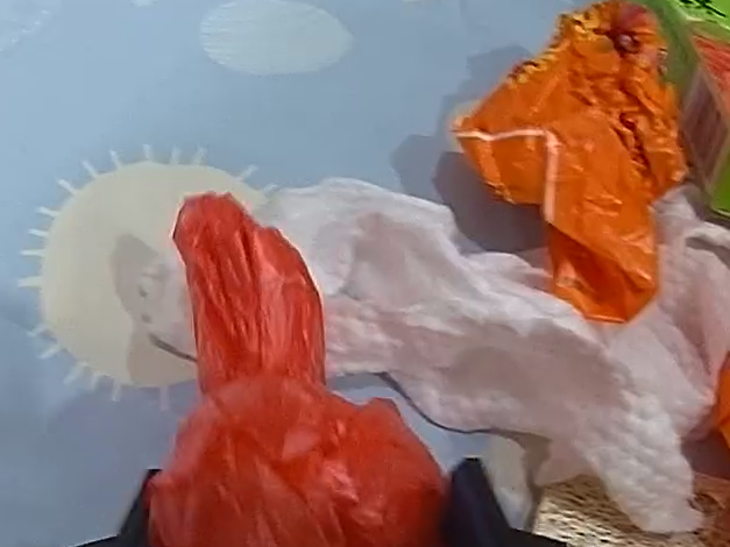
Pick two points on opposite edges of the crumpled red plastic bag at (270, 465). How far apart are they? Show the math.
Actual span ≈ 4.2 cm
Edge pixels: (149, 488), (418, 439)
Span in the image = √((418 − 149)² + (488 − 439)²) = 273 px
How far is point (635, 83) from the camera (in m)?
0.161
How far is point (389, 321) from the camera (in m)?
0.137
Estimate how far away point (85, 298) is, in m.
0.163
